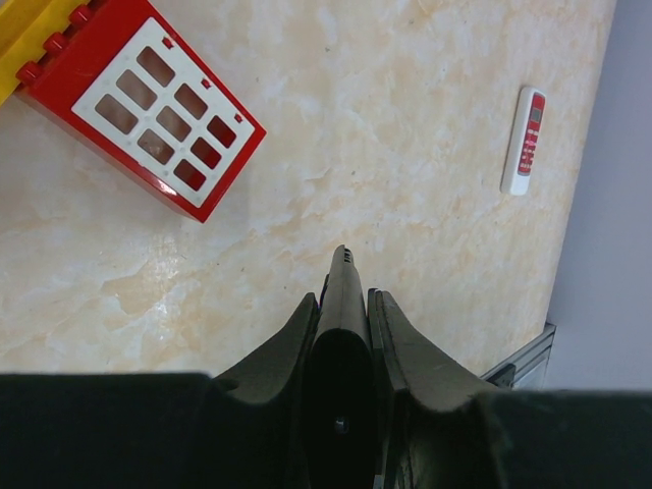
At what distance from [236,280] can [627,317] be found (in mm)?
807

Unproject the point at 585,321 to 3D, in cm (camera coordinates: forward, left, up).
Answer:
(85.1, -52.1, -15.4)

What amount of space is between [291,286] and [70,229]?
160 millimetres

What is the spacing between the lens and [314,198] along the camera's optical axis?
1.103 feet

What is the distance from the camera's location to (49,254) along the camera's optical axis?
22.3cm

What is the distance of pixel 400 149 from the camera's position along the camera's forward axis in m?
0.39

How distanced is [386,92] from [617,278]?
0.69m

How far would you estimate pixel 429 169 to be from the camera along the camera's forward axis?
1.422 ft

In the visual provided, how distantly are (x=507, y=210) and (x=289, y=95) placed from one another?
406mm

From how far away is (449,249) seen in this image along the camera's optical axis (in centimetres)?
50.2

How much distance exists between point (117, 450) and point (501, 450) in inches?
1.39

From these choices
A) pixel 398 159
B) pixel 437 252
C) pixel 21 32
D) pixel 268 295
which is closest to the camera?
pixel 21 32

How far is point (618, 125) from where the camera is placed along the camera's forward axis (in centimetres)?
76.7

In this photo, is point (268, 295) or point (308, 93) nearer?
point (308, 93)

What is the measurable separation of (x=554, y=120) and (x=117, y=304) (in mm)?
633

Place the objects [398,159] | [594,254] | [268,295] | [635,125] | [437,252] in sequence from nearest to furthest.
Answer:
[268,295]
[398,159]
[437,252]
[635,125]
[594,254]

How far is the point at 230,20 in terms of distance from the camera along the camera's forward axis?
25.6cm

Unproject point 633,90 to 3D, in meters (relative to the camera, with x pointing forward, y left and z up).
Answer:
(0.744, -0.545, 0.274)

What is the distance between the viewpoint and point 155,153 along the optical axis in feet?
0.70

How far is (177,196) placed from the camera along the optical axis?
0.23 meters

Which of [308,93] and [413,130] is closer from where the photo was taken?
[308,93]

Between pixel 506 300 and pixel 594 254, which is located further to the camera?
pixel 594 254

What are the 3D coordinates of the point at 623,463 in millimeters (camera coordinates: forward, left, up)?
(38, -27, -20)
